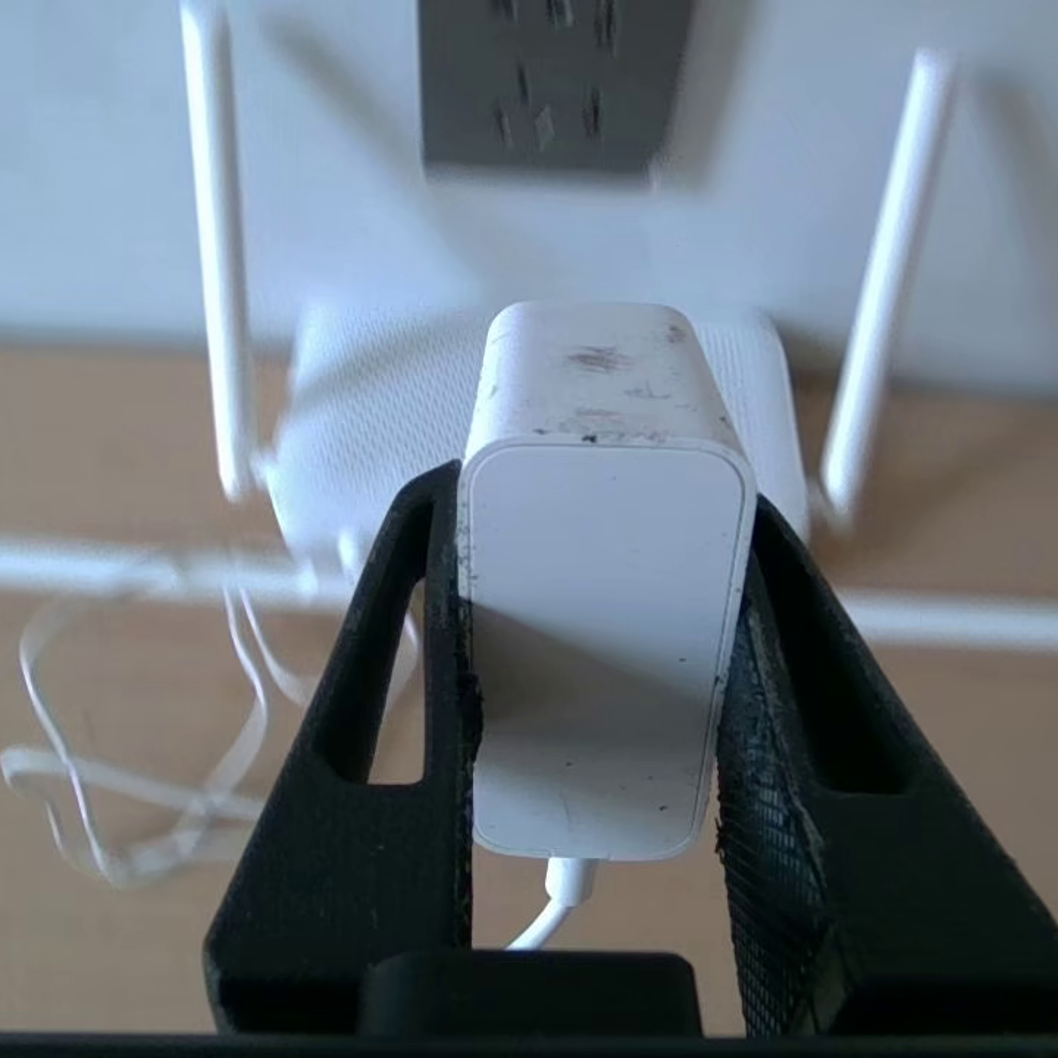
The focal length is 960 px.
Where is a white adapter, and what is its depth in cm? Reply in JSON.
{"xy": [606, 479], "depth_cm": 9.7}
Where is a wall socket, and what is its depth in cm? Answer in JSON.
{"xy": [547, 71], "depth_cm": 29.1}
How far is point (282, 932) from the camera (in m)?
0.070
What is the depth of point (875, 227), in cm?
34.7
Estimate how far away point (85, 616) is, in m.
0.362
